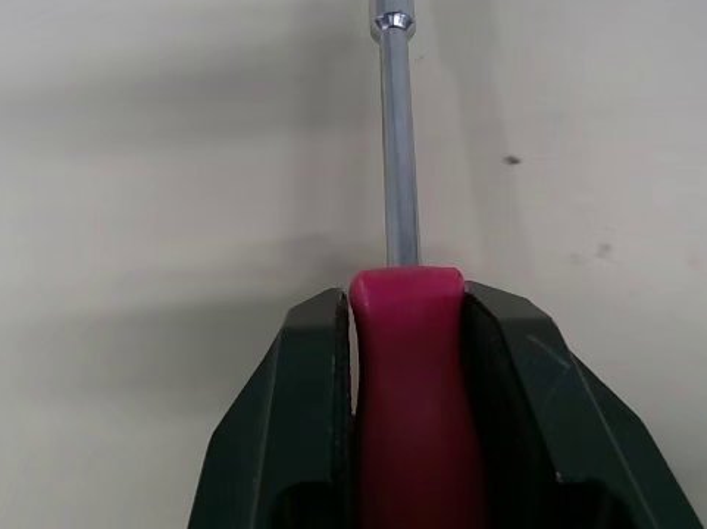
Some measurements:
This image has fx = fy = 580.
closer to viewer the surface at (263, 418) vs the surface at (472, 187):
The surface at (263, 418)
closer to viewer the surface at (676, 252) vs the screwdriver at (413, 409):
The screwdriver at (413, 409)
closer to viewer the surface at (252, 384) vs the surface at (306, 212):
The surface at (252, 384)
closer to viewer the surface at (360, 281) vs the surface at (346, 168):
The surface at (360, 281)
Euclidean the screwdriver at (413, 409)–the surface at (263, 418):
1.0 in
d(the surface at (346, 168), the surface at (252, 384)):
2.5 in
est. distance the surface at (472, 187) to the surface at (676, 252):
1.7 in
